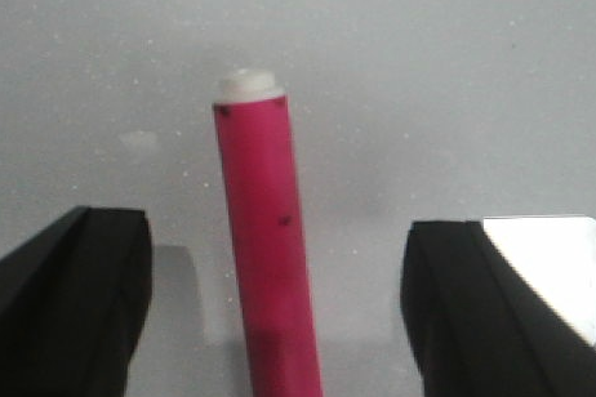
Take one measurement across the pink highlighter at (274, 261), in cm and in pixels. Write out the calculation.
Physical span ≈ 1.4 cm
Opposite edges: (236, 266), (304, 258)
Span in pixels = √((304 − 236)² + (266 − 258)²) = 68 px
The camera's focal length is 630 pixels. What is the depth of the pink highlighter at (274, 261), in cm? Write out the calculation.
Depth = focal length × physical span ÷ span in pixels = 630 × 1.4 ÷ 68 = 13.0 cm
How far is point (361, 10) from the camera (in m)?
0.139
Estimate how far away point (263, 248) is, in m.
0.127
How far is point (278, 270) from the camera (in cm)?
12.9
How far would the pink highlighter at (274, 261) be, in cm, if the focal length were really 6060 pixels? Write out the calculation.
Depth = focal length × physical span ÷ span in pixels = 6060 × 1.4 ÷ 68 = 124.8 cm
